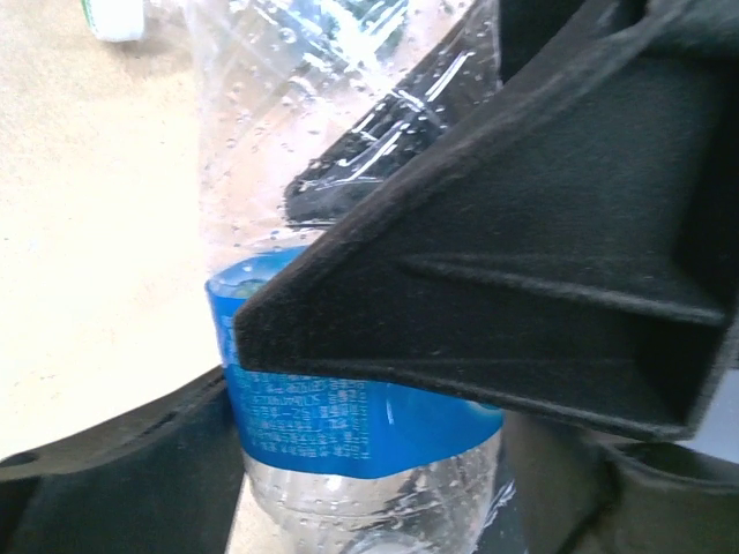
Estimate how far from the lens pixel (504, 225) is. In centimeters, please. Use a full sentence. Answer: The camera sees pixel (504, 225) at a depth of 7.6 centimeters.
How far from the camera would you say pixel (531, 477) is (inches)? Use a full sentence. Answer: The range from the camera to pixel (531, 477) is 4.4 inches.
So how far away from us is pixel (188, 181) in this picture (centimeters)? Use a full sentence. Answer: Pixel (188, 181) lies at roughly 27.8 centimeters from the camera.
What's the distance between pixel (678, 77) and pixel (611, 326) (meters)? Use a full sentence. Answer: The 3D distance between pixel (678, 77) and pixel (611, 326) comes to 0.040 meters.
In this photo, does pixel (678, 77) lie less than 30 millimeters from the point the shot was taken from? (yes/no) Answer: No.
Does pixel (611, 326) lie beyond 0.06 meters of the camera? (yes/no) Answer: Yes.
